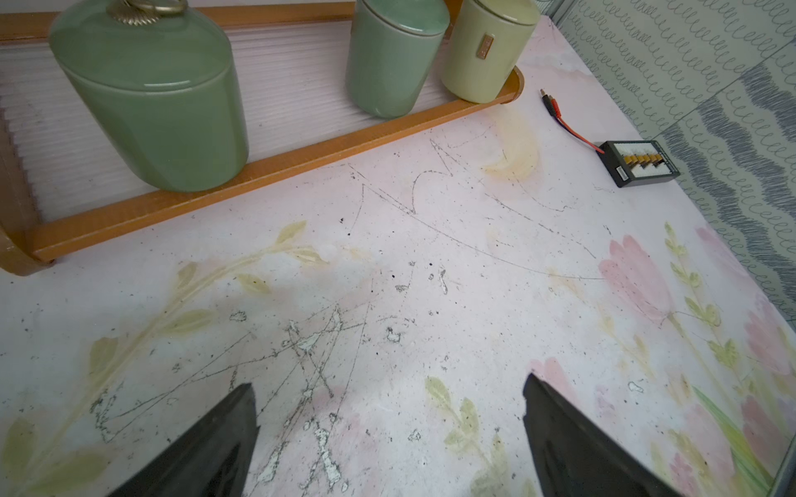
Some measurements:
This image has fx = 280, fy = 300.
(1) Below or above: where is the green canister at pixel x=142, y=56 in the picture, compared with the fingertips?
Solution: Above.
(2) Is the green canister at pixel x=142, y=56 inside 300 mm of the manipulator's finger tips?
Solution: Yes.
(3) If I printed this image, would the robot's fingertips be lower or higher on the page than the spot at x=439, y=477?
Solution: Higher.
